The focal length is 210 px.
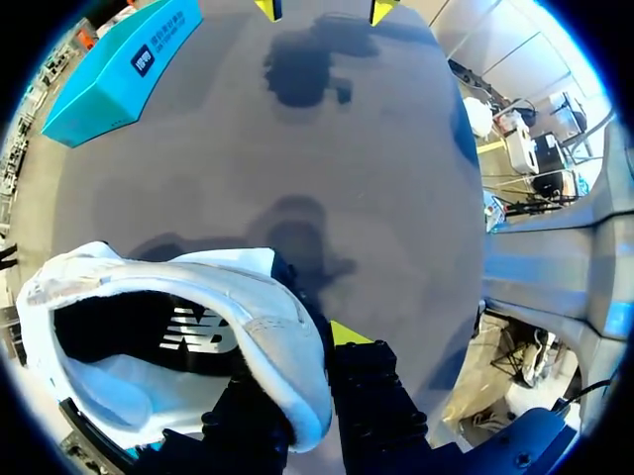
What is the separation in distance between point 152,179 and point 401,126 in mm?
390

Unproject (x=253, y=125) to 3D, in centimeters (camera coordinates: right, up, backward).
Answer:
(-8.6, 16.3, -24.8)

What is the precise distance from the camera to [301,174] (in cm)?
25.5

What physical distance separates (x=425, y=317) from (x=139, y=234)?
0.45 metres

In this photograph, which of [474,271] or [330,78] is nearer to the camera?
[330,78]

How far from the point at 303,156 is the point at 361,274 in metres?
0.17

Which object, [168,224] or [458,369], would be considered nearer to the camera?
[168,224]

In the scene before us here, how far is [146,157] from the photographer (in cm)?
22.8

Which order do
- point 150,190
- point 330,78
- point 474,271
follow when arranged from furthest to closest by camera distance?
point 474,271
point 330,78
point 150,190

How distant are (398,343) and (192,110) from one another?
0.48 m

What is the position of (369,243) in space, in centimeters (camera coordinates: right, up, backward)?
(7.0, -0.2, -26.3)

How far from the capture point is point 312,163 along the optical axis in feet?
0.84

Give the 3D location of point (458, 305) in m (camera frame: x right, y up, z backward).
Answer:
(0.238, -0.105, -0.279)

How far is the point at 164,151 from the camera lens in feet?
0.76

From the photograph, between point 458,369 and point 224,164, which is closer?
point 224,164

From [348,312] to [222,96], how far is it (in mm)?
368

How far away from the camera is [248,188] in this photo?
247 mm

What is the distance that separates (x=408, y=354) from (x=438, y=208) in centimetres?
23.0

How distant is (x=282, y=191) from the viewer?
0.25 meters

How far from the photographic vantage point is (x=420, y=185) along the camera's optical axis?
0.27 metres

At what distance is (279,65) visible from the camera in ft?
0.83

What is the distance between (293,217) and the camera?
0.25m

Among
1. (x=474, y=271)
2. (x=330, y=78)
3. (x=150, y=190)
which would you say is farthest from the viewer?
(x=474, y=271)
